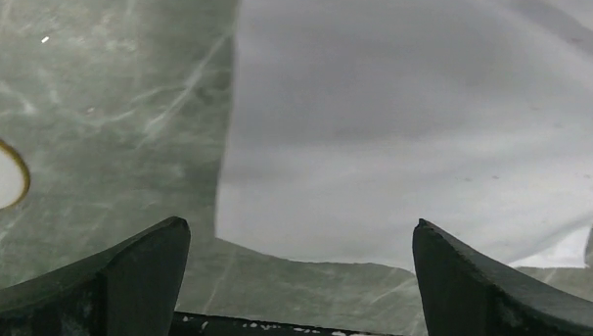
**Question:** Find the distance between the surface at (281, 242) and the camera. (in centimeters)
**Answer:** The surface at (281, 242) sits about 23.3 centimeters away.

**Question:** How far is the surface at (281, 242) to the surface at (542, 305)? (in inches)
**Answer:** About 6.7 inches, straight-line.

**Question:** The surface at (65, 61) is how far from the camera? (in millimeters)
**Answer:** Looks like 167 millimeters.

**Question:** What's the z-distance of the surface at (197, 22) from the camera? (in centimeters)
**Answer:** 16.5 centimeters or so.

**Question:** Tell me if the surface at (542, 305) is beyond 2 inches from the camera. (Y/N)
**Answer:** Y

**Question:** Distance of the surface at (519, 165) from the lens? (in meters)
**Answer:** I'd say 0.217 meters.

